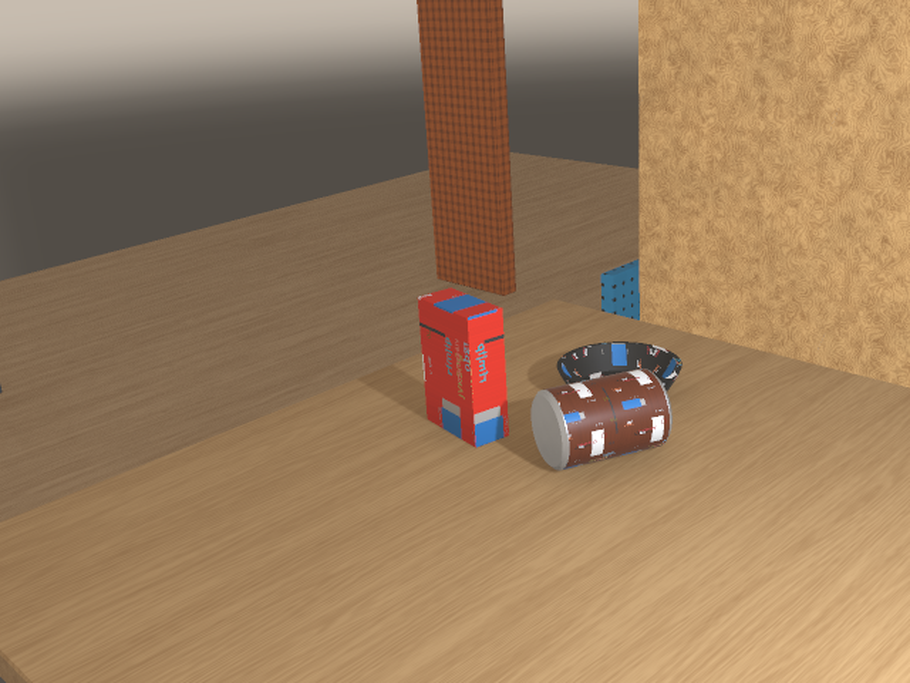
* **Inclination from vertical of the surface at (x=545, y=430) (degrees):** 0
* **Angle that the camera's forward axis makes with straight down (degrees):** 69
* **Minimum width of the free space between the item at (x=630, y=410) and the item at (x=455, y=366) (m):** 0.04
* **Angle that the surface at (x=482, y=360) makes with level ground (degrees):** 90
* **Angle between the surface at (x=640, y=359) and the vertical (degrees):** 30
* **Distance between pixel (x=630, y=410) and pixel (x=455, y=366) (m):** 0.17
